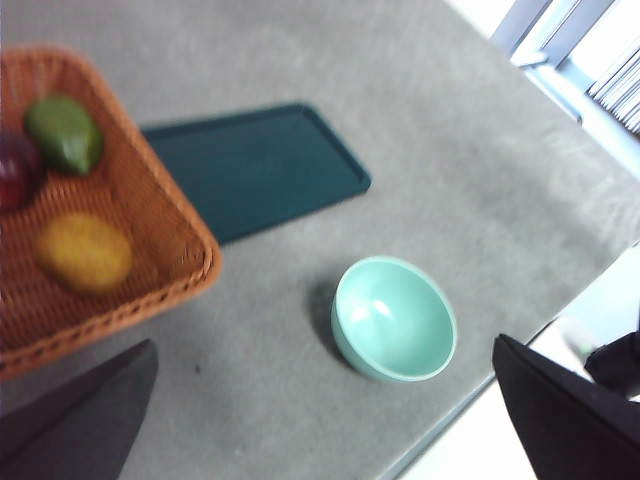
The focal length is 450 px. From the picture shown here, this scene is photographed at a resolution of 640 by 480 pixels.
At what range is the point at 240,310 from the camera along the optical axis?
415 millimetres

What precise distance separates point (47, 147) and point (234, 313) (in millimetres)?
209

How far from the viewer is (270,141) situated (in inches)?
21.79

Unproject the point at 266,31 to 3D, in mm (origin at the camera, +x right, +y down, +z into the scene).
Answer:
(-93, -319, 694)

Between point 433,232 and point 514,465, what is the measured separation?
0.269 metres

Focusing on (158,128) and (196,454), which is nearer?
(196,454)

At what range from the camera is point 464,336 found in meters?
0.498

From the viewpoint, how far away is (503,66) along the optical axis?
3.120ft

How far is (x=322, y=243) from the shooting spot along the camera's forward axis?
497mm

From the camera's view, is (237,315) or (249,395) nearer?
(249,395)

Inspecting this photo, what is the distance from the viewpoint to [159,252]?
0.394 meters

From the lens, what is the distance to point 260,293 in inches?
17.05

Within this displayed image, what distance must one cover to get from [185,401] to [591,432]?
32.7cm

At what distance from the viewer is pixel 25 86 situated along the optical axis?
427mm

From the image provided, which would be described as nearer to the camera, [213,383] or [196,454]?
[196,454]

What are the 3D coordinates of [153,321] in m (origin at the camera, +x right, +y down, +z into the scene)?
(-0.145, 0.067, 0.380)

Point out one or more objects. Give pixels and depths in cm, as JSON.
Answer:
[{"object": "green fruit", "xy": [63, 134], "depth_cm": 38.1}, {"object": "basket", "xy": [170, 240], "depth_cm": 38.4}, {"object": "golden fruit", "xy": [84, 252], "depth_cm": 33.3}]

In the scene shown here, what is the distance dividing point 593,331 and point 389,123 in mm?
391
